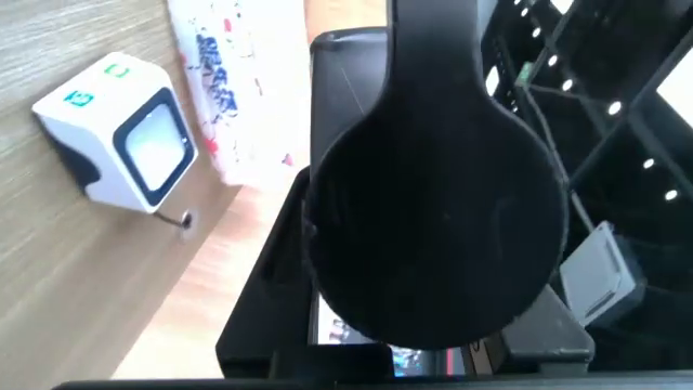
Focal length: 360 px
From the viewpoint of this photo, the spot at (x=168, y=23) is 39.6 centimetres away.
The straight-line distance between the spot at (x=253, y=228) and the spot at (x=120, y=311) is 27.3 centimetres.
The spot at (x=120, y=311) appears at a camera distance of 45.5 centimetres.
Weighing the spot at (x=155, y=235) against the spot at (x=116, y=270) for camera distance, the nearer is the spot at (x=116, y=270).
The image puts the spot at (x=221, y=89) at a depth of 44.8 centimetres.
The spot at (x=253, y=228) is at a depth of 68.8 centimetres.
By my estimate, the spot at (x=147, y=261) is 48.5 centimetres from the camera.
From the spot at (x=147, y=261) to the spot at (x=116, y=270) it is 6.2 centimetres.
